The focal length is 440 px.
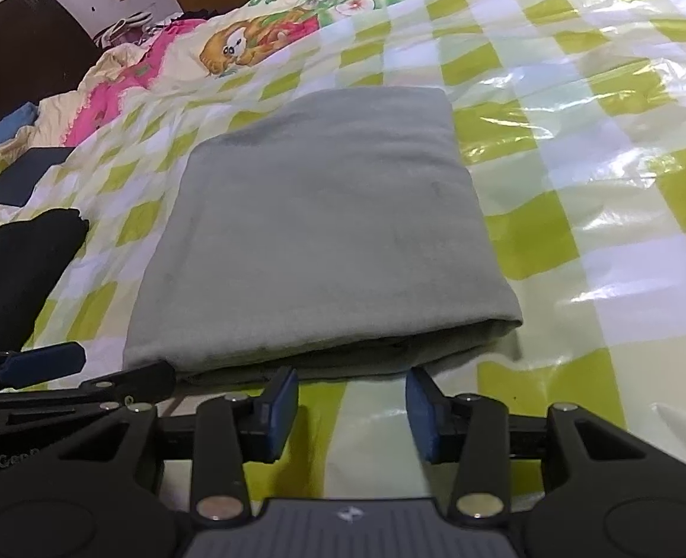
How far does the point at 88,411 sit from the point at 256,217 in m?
0.157

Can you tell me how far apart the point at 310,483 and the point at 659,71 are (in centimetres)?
33.7

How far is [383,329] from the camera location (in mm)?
164

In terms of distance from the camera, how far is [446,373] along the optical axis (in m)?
0.160

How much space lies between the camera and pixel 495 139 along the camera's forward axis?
0.890ft

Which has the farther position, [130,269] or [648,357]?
[130,269]

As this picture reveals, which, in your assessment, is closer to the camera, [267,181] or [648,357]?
[648,357]

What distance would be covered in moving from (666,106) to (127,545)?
12.84 inches

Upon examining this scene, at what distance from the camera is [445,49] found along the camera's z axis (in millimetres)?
390

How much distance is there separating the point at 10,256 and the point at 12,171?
1.679 ft

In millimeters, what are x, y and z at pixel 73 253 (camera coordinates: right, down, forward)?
(-297, -27, 421)

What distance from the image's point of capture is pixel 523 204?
225mm

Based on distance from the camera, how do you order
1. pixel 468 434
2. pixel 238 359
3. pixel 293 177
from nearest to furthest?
pixel 468 434 → pixel 238 359 → pixel 293 177

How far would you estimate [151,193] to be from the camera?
42.5 centimetres

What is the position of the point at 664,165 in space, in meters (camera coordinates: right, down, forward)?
(0.172, -0.060, 0.185)

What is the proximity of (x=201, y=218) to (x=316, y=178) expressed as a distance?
2.98 inches

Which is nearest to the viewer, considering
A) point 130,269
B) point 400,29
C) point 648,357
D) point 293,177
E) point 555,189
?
point 648,357

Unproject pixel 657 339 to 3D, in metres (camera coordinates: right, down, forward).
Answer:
(0.116, 0.023, 0.132)

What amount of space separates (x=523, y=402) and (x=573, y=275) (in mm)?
69

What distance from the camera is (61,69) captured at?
1157mm

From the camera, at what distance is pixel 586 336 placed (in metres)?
0.152

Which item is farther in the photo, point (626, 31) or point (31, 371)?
point (626, 31)

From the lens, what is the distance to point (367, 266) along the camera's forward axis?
20.2cm
